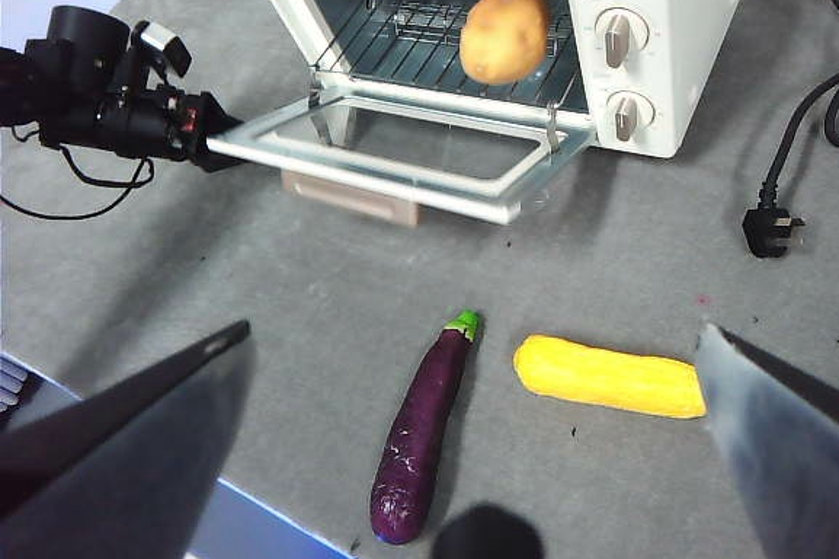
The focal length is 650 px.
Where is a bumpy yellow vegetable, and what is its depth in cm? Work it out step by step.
Position in the image: (611, 376)
Edge pixels: (605, 406), (615, 350)
Apparent size = √((615 − 605)² + (406 − 350)²) = 57 px
Real size ≈ 3.6 cm
Depth = focal length × real size / apparent size = 650 × 3.6 / 57 = 41.1 cm
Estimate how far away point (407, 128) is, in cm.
66.1
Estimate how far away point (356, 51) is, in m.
0.657
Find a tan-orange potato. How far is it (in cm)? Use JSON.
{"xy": [505, 34], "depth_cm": 48.9}
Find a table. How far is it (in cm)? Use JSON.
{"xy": [655, 302], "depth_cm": 48.2}
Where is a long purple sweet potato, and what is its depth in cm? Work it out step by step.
Position in the image: (423, 422)
Edge pixels: (396, 417), (445, 431)
Apparent size = √((445 − 396)² + (431 − 417)²) = 51 px
Real size ≈ 3.4 cm
Depth = focal length × real size / apparent size = 650 × 3.4 / 51 = 43.3 cm
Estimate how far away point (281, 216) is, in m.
0.631
